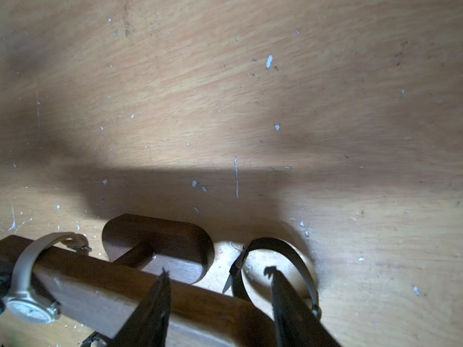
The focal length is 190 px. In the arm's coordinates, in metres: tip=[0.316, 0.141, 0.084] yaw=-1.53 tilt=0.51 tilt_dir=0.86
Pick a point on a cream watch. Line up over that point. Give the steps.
Cream watch: pixel (30, 311)
Spot straight below the gripper: (217, 282)
Offset right in the picture ≈ -0.131 m
Offset up in the picture ≈ -0.045 m
Picture right, in the arm's axes = (cos(yaw), sin(yaw)) = (cos(-1.53), sin(-1.53)) = (0.041, -0.999)
Picture up, in the arm's axes = (-sin(yaw), cos(yaw)) = (0.999, 0.041)
Move = offset right × picture right + offset up × picture up = -0.131 × (0.041, -0.999) + (-0.045) × (0.999, 0.041) = (-0.050, 0.129) m
New position = tip + move = (0.316, 0.141) + (-0.050, 0.129) = (0.266, 0.270) m
Distance to move = √((-0.050)² + 0.129²) = 0.138 m
Lined up already (within 0.02 m)? 0.138 ≥ 0.02, so no
